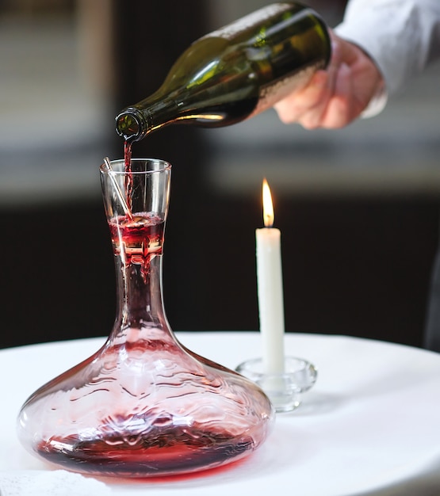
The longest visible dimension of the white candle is 0.18 m.
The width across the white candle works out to 0.02 m.
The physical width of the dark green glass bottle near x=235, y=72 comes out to 0.09 m.
